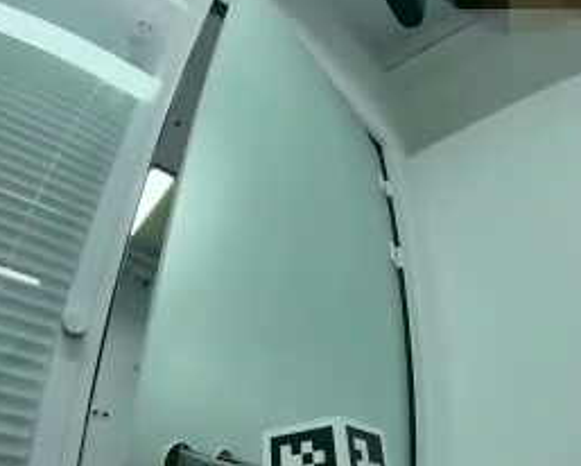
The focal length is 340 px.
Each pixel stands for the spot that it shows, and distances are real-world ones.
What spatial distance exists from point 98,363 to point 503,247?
135.4 centimetres

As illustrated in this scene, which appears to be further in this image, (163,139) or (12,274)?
(163,139)

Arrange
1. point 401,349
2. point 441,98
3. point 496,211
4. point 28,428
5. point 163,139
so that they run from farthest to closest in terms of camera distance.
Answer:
point 441,98 > point 496,211 > point 401,349 > point 163,139 > point 28,428

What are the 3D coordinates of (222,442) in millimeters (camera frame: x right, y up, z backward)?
(-93, -290, -409)

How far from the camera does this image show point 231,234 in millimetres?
625

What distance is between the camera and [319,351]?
2.176 ft

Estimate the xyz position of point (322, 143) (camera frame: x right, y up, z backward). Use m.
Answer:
(0.097, 0.275, -1.105)

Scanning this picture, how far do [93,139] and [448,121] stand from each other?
197.9 centimetres

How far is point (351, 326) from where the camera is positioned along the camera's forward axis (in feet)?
2.597

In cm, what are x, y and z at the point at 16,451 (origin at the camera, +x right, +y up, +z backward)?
(-28.5, -20.4, -23.2)

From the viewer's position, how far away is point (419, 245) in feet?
4.361

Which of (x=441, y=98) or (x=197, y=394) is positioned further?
(x=441, y=98)

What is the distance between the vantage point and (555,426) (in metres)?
0.784

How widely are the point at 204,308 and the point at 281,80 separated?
0.848 meters

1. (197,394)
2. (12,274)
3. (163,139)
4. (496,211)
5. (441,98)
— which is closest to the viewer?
(12,274)

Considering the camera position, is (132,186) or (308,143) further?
(308,143)

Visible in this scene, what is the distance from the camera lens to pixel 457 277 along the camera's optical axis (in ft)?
4.185

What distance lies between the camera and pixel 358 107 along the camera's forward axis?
1.469m

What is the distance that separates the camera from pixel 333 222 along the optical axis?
0.934m

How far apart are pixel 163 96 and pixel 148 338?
0.479m

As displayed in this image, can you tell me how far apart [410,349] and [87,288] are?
90.5 cm

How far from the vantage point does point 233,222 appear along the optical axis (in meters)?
0.644

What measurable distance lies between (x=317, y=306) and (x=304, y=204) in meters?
0.261
